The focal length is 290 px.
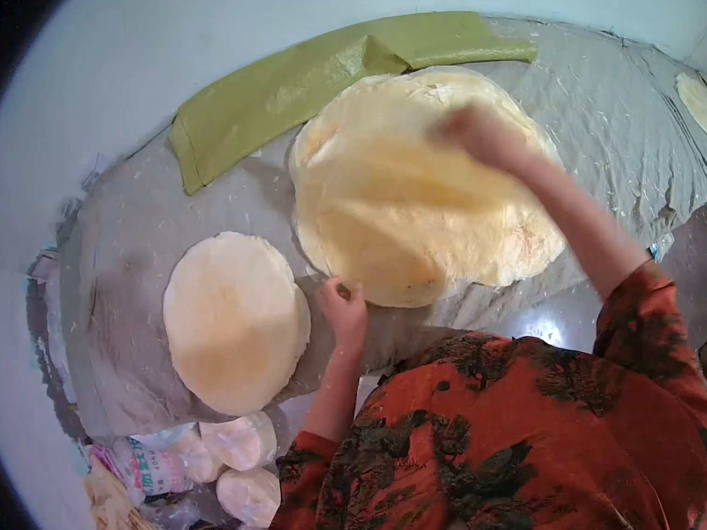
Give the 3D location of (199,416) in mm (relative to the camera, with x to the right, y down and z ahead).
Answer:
(-388, 349, 546)

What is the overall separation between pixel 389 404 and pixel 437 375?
6.3 centimetres

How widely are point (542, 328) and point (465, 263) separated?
95.7 centimetres

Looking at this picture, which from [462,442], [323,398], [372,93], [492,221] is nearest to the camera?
[462,442]

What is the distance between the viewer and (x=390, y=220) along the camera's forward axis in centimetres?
53.6

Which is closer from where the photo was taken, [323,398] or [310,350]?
[323,398]

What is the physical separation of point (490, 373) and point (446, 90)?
2.013 ft

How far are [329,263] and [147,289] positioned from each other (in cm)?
53.7

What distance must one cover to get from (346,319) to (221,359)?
31.3 centimetres

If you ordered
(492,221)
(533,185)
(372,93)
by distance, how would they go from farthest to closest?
(372,93) > (492,221) > (533,185)

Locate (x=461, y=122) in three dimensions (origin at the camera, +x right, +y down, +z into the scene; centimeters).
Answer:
(10.8, -15.3, 26.0)

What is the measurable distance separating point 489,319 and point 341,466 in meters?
0.405

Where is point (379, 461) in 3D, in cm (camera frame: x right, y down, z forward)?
(1.8, 18.4, 22.2)

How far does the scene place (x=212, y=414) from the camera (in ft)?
1.748

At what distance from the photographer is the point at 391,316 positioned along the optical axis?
0.536 metres

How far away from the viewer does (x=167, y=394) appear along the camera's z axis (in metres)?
0.555

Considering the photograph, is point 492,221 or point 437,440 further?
point 492,221

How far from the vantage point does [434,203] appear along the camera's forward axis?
51.6cm

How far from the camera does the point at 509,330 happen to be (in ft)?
3.682

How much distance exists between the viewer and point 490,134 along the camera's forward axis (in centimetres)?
23.8

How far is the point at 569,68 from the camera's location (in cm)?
58.6

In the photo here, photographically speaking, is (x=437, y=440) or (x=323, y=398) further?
(x=323, y=398)

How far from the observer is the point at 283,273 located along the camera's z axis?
21.78 inches
